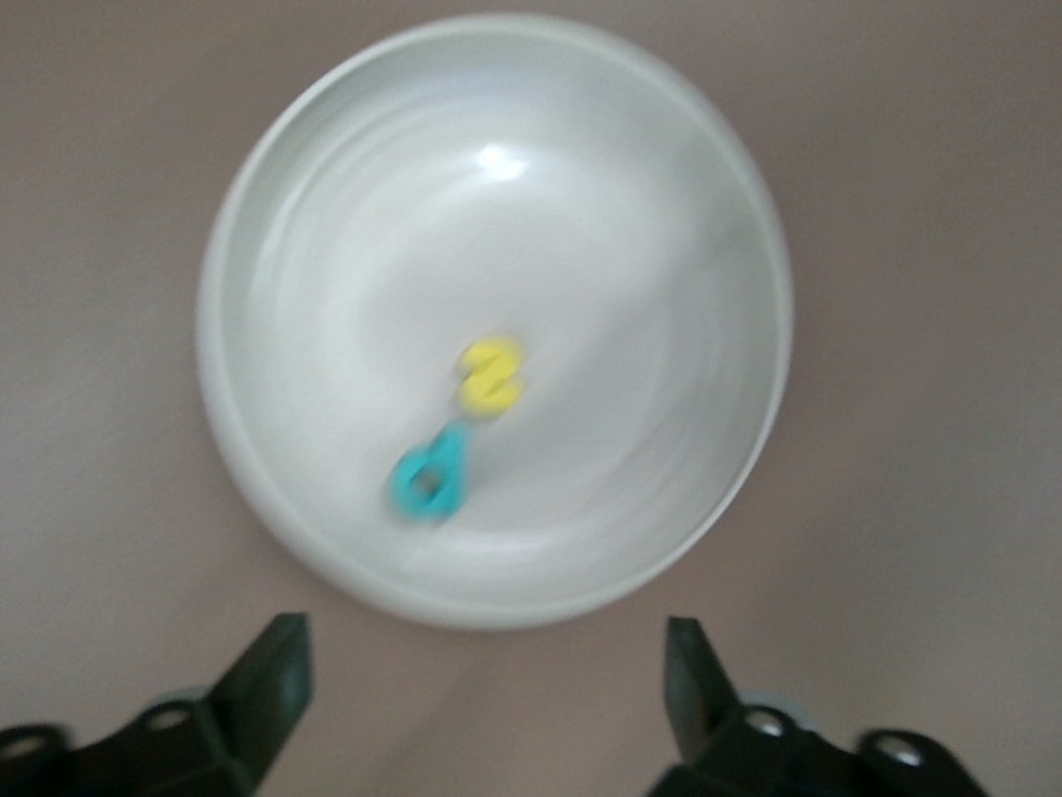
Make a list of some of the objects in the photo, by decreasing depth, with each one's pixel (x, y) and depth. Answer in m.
blue plastic letter: [428, 482], 0.229 m
white bowl: [558, 186], 0.229 m

